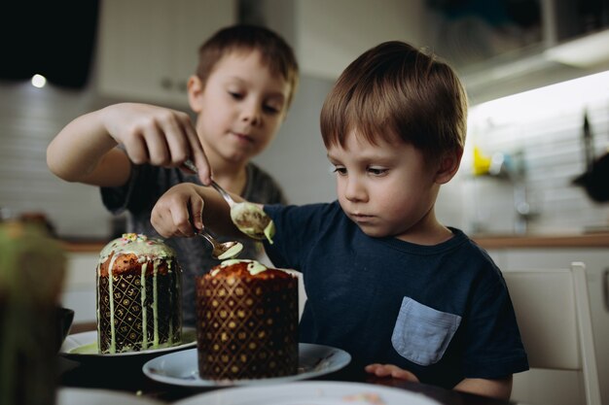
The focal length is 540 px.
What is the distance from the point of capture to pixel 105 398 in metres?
0.41

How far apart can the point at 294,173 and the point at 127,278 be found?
2.56m

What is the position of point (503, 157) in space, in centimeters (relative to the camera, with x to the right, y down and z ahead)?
(114, -26, 312)

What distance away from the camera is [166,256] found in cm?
70

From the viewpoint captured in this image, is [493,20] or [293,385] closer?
[293,385]

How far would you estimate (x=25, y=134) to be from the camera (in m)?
2.99

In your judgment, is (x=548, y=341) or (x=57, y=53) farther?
(x=57, y=53)

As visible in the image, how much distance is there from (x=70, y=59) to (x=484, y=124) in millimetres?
2349

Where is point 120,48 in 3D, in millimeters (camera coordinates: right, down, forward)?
(-977, -820, 2887)

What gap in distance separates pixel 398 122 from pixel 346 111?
84 mm

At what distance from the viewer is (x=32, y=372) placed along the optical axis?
0.31 m

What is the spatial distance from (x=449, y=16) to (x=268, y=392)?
10.7 ft

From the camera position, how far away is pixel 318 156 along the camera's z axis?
320 cm

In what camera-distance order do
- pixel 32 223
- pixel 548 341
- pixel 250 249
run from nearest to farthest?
pixel 32 223
pixel 548 341
pixel 250 249

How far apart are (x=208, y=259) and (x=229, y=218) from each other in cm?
30

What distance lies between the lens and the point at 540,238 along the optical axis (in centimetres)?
215

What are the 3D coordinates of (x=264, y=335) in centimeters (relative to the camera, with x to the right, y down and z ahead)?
(-4, 13, 53)

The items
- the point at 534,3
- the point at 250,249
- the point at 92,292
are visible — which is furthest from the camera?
the point at 534,3

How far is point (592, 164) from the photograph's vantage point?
2561mm

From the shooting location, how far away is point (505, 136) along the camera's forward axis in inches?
126

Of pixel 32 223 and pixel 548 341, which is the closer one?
pixel 32 223

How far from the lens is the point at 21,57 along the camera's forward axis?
2508 millimetres

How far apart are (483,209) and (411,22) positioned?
124cm
